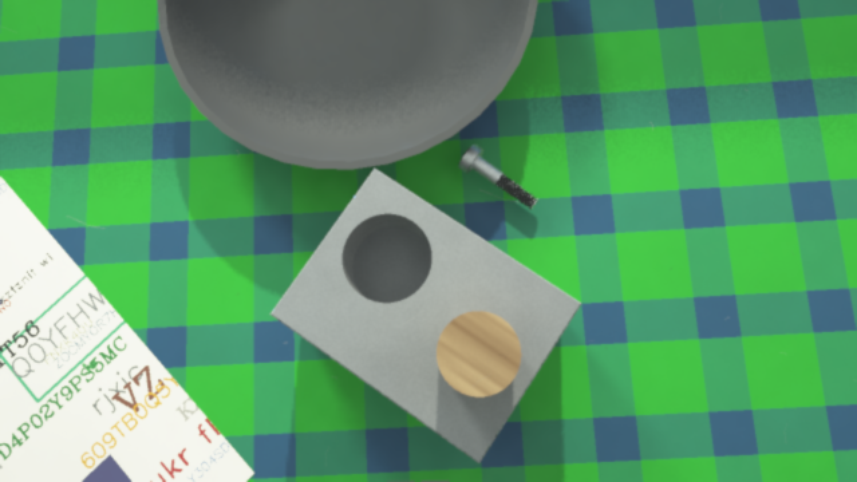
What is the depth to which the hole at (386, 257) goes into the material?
2.1cm.
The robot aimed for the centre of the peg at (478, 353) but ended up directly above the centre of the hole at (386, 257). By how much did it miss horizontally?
4.1cm.
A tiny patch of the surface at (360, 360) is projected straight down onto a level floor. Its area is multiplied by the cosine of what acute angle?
0 degrees.
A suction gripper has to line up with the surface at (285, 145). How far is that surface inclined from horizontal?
56 degrees.
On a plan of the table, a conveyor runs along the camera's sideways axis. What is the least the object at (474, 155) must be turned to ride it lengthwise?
38 degrees.
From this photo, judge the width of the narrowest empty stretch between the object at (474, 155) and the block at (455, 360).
2.5cm.
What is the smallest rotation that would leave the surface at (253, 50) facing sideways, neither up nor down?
64 degrees.
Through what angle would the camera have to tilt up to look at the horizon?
79 degrees.
